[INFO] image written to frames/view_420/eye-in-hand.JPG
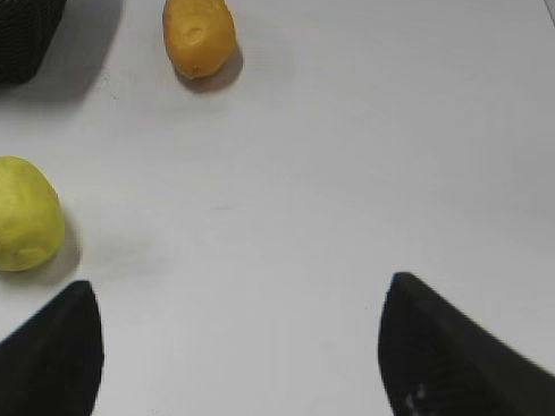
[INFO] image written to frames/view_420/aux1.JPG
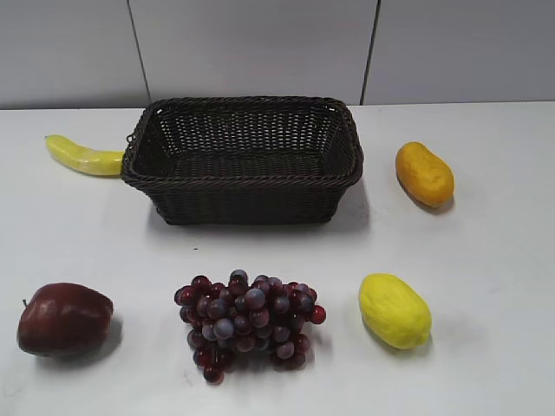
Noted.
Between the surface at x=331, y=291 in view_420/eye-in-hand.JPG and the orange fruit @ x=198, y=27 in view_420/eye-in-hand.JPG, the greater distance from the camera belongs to the orange fruit @ x=198, y=27 in view_420/eye-in-hand.JPG.
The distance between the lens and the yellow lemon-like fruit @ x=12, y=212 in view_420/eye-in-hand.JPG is 0.326 m.
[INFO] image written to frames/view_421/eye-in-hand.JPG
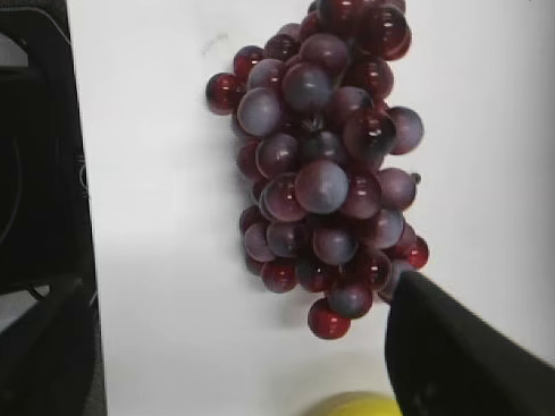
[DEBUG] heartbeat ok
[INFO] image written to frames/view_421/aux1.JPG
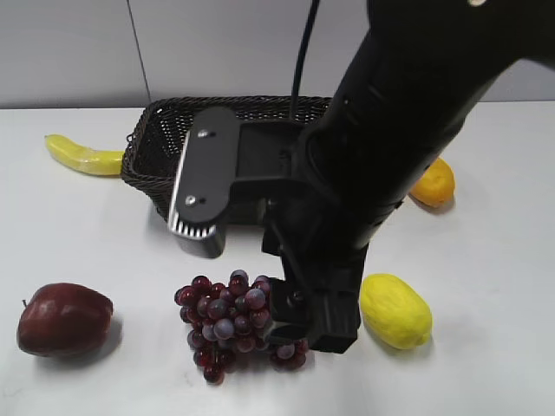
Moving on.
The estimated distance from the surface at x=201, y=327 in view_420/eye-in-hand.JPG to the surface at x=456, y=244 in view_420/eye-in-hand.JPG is 0.189 m.
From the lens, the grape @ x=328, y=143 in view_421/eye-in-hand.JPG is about 0.205 m away.
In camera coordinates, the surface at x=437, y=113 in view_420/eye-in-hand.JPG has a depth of 0.479 m.
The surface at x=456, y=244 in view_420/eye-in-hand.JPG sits 0.403 m from the camera.
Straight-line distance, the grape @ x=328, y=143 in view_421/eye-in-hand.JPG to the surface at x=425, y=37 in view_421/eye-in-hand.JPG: 0.114 m.
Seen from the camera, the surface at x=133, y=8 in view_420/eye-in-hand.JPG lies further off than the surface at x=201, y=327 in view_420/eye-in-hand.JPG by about 0.189 m.
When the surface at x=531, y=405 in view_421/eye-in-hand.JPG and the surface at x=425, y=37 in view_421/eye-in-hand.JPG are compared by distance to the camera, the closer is the surface at x=531, y=405 in view_421/eye-in-hand.JPG.
